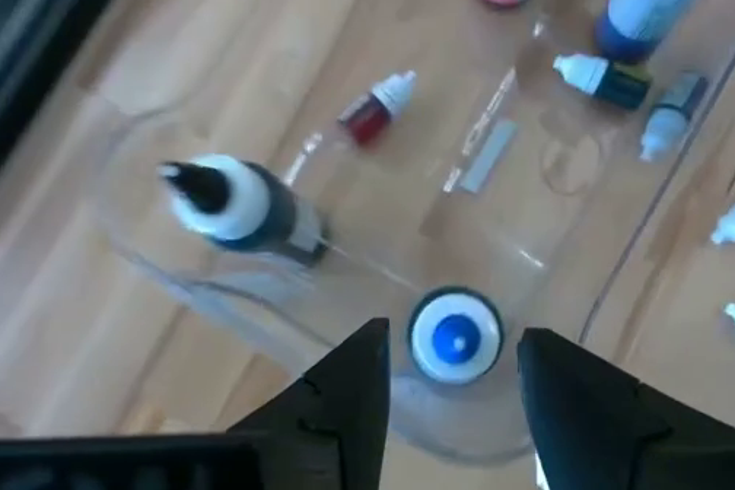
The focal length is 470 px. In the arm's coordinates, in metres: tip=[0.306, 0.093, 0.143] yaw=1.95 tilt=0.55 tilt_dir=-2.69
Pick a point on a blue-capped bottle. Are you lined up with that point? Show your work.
Blue-capped bottle: pixel (455, 339)
Where the gripper would land: (449, 350)
Gap right in the picture ≈ 0.004 m
Gap up in the picture ≈ 0.006 m
Picture right, in the arm's axes = (cos(yaw), sin(yaw)) = (cos(1.95), sin(1.95)) = (-0.370, 0.929)
Picture up, in the arm's axes = (-sin(yaw), cos(yaw)) = (-0.929, -0.370)
Move = gap right × picture right + gap up × picture up = 0.004 × (-0.370, 0.929) + 0.006 × (-0.929, -0.370) = (-0.007, 0.001) m
Target = tip + move = (0.306, 0.093) + (-0.007, 0.001) = (0.299, 0.094) m
Length of the move = √((-0.007)² + 0.001²) = 0.007 m
Lined up (within 0.02 m)? 0.007 < 0.02, so yes
